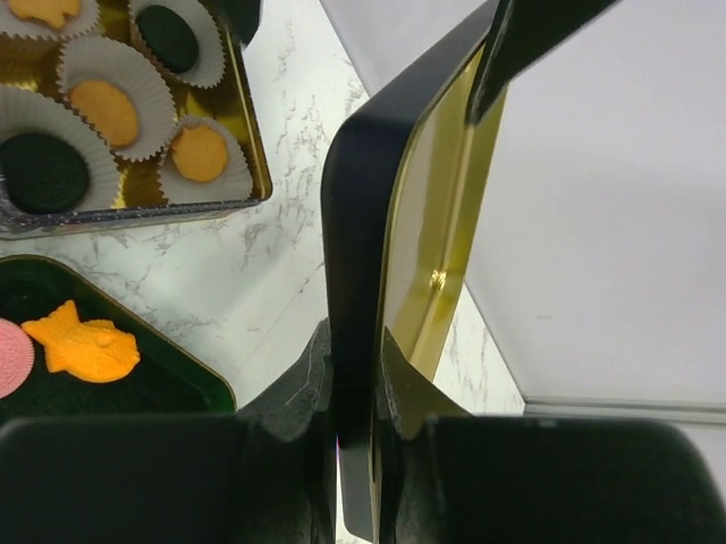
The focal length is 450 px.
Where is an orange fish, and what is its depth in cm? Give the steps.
Pixel: (99, 354)
Opposite edges: (33, 321), (128, 372)
Size in pixels = √((128 - 33)² + (372 - 321)²) = 108 px
Real size ≈ 5.9 cm
Distance from the camera = focal length × real size / size in pixels = 450 × 5.9 / 108 = 24.6 cm
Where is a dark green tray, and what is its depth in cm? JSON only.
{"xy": [170, 382], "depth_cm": 30.9}
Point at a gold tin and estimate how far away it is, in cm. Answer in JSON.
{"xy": [132, 210], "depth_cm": 25.4}
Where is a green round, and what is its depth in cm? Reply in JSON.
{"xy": [167, 34], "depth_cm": 32.5}
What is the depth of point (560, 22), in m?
0.095
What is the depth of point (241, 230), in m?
0.376
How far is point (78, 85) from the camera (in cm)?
27.6
